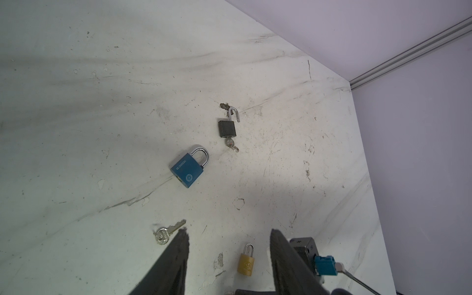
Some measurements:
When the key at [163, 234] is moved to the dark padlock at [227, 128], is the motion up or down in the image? up
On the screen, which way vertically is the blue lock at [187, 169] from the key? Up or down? up
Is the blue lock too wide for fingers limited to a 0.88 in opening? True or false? true
